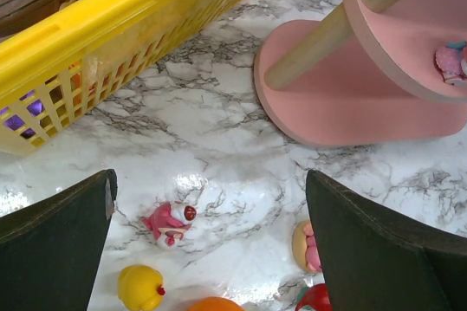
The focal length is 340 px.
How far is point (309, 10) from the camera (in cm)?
51.7
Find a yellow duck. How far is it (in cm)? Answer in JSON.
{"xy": [139, 281], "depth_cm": 29.1}
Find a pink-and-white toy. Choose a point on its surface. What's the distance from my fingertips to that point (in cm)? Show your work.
Where the fingertips would meet: at (209, 177), depth: about 14.9 cm
Pink-and-white toy: at (172, 217), depth: about 30.9 cm
Ahead = object depth - fingertip depth = 30.9 - 14.9 = 16.0 cm
Right of the fingertips: about -4.0 cm
Down from the fingertips: about 5.7 cm
Straight-line distance = sqrt(ahead^2 + right^2 + down^2) = sqrt(16.0^2 + (-4.0)^2 + 5.7^2) = 17.4 cm
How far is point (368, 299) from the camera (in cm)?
8.6
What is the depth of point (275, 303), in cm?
38.1
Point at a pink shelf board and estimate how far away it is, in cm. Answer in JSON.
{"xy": [456, 4], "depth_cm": 31.6}
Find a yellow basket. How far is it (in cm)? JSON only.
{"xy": [81, 53], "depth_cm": 14.8}
